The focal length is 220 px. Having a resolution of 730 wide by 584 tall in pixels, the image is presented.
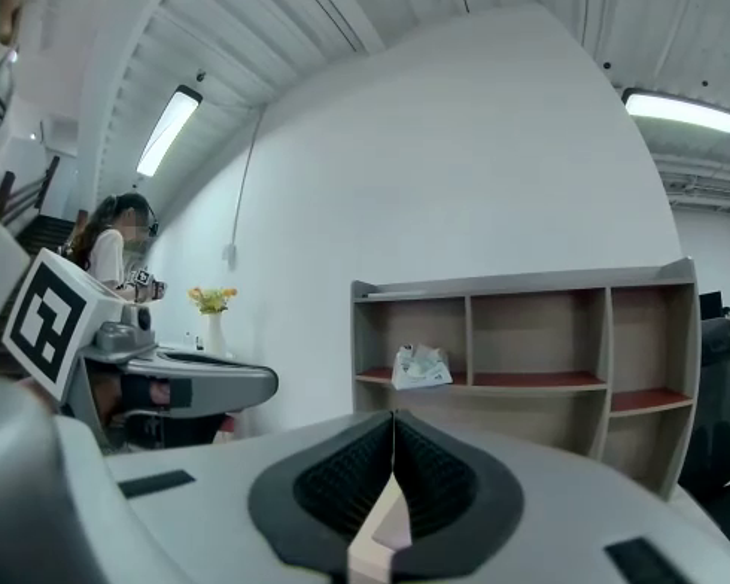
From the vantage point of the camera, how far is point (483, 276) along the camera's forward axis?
56.1 centimetres

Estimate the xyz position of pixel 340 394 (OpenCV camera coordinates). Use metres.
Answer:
(-0.096, 0.367, 0.776)

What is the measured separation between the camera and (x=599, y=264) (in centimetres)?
39.1

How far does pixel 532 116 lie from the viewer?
0.503 m

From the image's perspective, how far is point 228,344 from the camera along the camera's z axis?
3.995ft

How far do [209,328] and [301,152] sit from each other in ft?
3.091

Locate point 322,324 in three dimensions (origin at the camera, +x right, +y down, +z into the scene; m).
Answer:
(-0.162, 0.120, 0.850)

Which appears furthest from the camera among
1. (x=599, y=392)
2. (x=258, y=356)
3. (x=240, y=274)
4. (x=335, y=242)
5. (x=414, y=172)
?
(x=240, y=274)

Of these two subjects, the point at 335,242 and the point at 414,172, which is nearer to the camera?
the point at 414,172

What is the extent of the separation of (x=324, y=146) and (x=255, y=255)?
0.637m

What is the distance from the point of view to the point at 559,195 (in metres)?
0.459

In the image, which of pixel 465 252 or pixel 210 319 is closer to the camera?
pixel 465 252

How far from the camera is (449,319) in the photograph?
1.944ft

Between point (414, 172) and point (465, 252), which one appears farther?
point (414, 172)

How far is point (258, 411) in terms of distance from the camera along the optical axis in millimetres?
1029

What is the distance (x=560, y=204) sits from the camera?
1.497ft

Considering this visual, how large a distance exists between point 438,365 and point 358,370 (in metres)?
0.227

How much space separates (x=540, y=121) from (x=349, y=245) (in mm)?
783

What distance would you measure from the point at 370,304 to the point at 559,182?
668 millimetres

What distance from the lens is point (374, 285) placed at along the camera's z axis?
2.436ft

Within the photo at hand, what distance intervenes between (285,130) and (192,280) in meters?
1.312

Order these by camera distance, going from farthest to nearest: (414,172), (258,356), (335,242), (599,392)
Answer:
(258,356) > (335,242) > (414,172) > (599,392)

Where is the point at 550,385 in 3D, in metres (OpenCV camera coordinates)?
(0.383, 0.197, 0.352)
